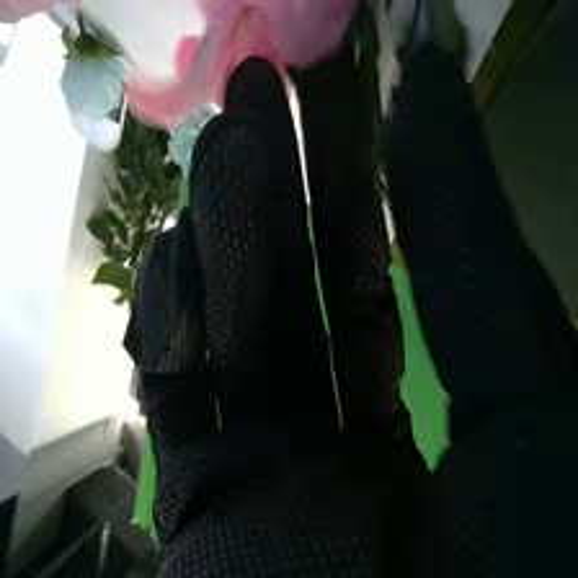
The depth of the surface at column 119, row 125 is 232 centimetres.
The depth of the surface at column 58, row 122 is 229 centimetres.
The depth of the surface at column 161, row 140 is 262 centimetres.
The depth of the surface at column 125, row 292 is 267 centimetres.
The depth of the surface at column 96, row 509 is 275 centimetres.
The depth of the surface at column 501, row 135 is 9 centimetres.
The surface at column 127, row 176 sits 251 centimetres from the camera.
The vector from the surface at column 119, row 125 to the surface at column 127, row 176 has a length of 27 centimetres.
